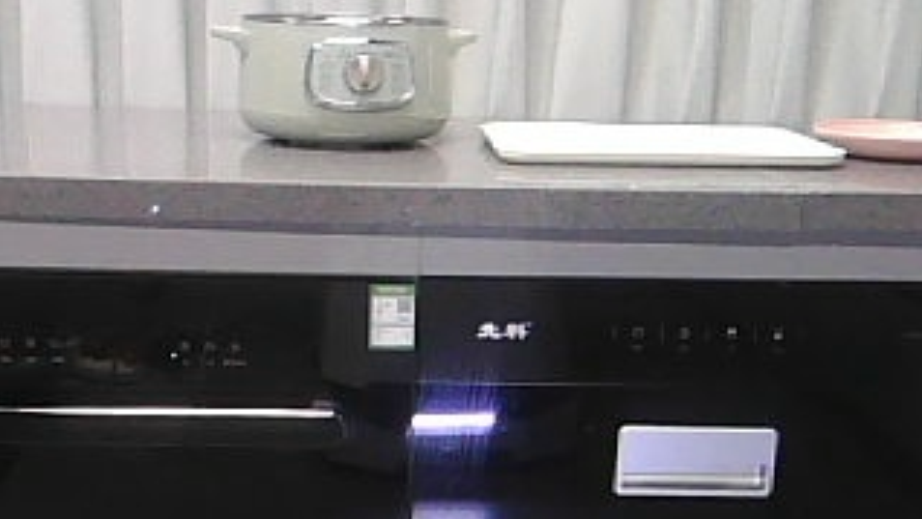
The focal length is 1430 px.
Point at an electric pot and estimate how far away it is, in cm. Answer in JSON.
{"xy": [329, 79], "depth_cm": 153.9}
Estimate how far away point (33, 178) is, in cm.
135.9
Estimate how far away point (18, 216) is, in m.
1.37
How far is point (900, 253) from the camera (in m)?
1.42
